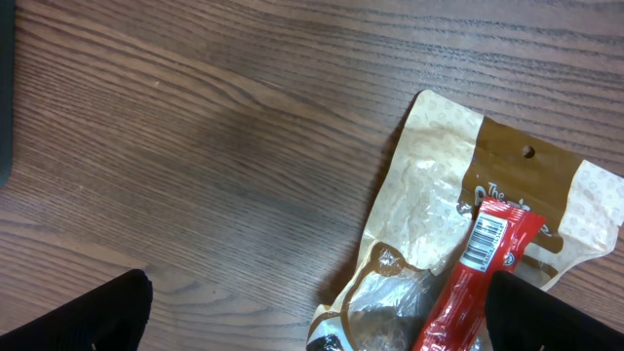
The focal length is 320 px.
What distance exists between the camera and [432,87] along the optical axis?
0.641 feet

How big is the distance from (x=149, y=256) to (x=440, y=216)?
0.216 m

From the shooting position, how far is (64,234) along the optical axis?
0.249 meters

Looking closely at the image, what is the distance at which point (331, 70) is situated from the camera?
198 mm

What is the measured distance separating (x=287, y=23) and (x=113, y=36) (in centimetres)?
11.5

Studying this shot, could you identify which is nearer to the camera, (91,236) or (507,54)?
(507,54)

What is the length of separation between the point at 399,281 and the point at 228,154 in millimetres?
143

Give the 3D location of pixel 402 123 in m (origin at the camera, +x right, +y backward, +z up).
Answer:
(0.057, -0.203, 0.034)

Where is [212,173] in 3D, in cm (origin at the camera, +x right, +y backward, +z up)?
(-7.1, -22.4, 0.3)

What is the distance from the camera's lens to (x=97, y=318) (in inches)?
2.90

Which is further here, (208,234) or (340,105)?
(208,234)

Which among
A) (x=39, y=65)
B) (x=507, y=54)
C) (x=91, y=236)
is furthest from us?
(x=91, y=236)

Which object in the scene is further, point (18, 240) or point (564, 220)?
point (18, 240)

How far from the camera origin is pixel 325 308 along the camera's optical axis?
0.233 metres

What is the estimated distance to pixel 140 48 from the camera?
0.672ft

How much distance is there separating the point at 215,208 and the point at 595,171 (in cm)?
25.2

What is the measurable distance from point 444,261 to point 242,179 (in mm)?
144

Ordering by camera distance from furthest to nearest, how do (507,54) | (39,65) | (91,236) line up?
(91,236) > (39,65) > (507,54)

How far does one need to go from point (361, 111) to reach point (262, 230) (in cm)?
11.0

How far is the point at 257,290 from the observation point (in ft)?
0.809

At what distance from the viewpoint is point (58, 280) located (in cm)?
26.2

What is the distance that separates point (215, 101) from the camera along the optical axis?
210 millimetres

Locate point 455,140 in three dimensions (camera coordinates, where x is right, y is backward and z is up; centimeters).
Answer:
(8.9, -19.6, 2.2)
